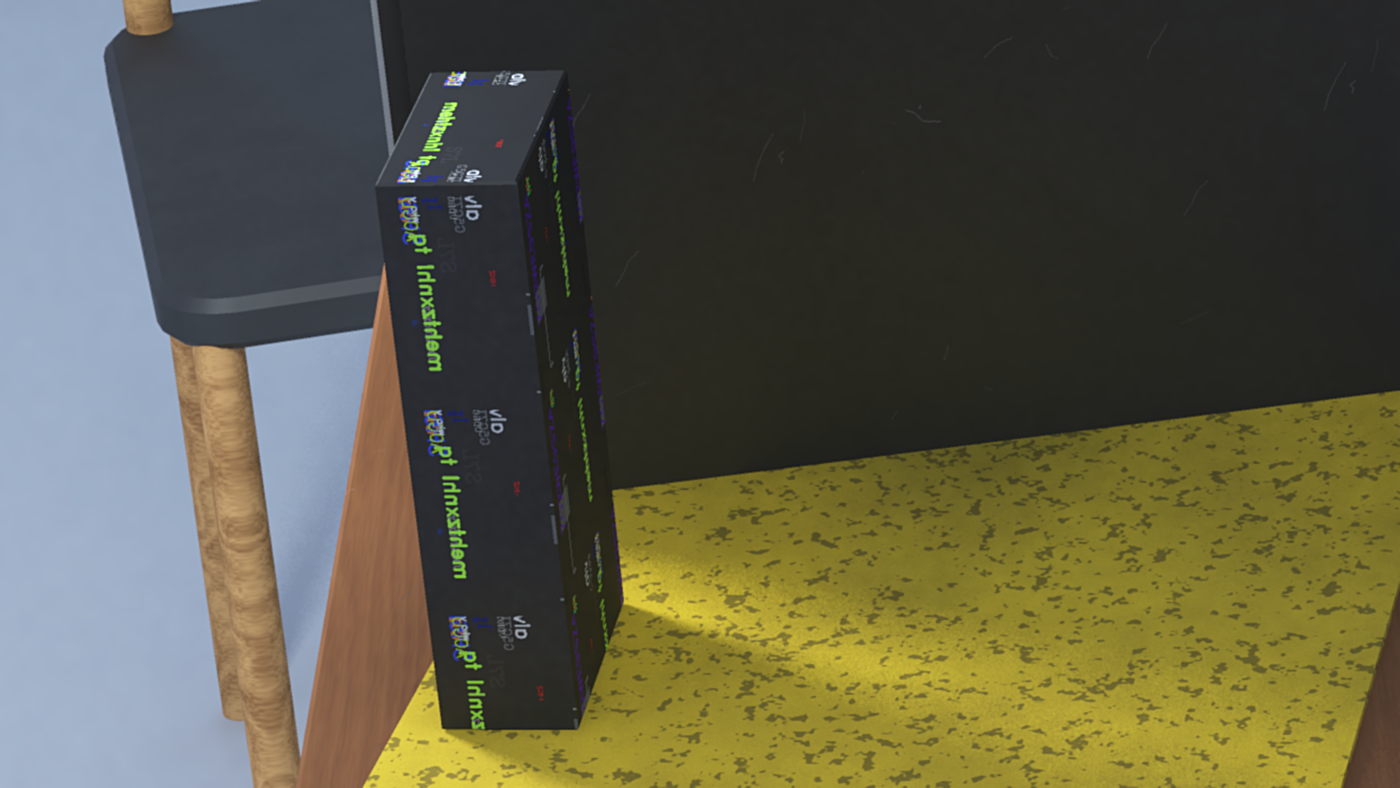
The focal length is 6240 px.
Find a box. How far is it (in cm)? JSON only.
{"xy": [501, 398], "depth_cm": 181.4}
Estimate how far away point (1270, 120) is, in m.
1.968
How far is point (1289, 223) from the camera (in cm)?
198.4
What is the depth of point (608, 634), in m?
1.906
